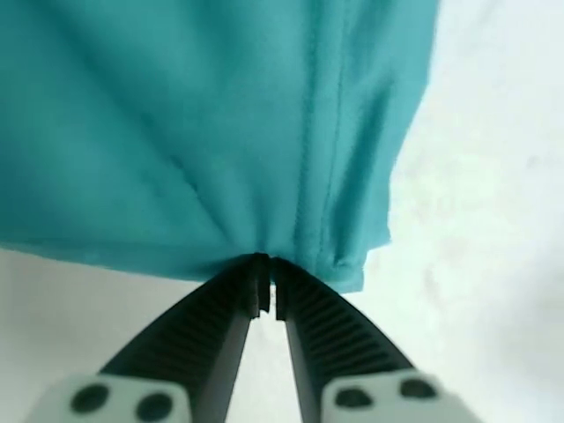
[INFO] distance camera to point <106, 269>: 14 cm
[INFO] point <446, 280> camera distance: 14 cm
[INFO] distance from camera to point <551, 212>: 13 cm
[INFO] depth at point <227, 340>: 10 cm
